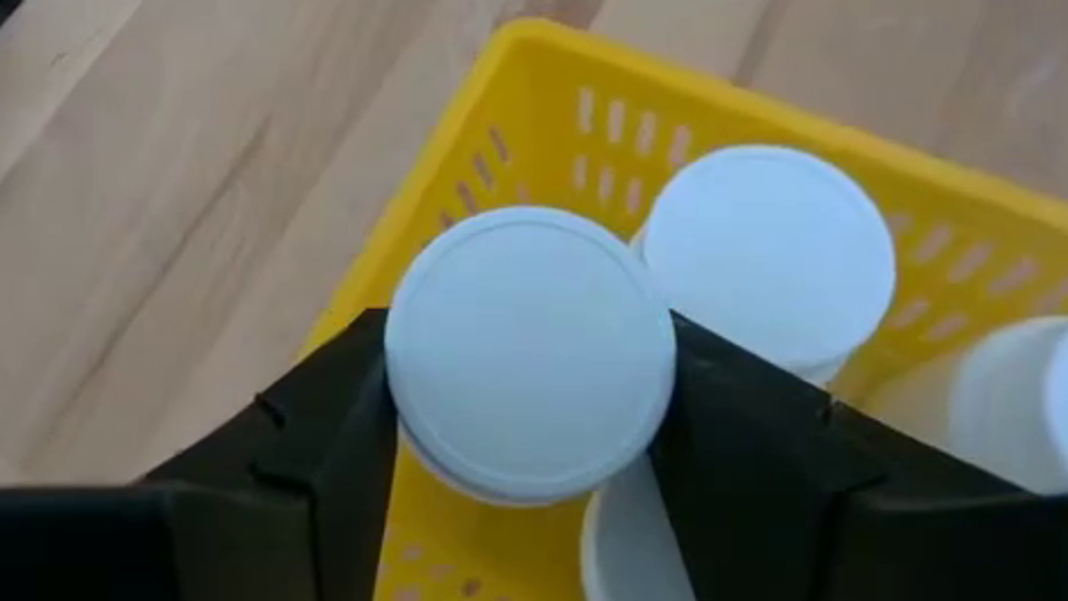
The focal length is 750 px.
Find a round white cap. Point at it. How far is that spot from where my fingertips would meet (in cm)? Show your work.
Where the fingertips would meet: pixel (514, 338), depth ≈ 10.9 cm
Round white cap: pixel (527, 337), depth ≈ 9.6 cm
Forward = object depth - fingertip depth = 9.6 - 10.9 = -1.3 cm
Right of the fingertips ≈ 0.0 cm
Down from the fingertips ≈ -0.2 cm
Total distance = √(forward² + right² + down²) = √((-1.3)² + 0.0² + (-0.2)²) = 1.3 cm
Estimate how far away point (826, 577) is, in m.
0.060
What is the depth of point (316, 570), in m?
0.063
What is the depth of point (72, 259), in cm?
21.6
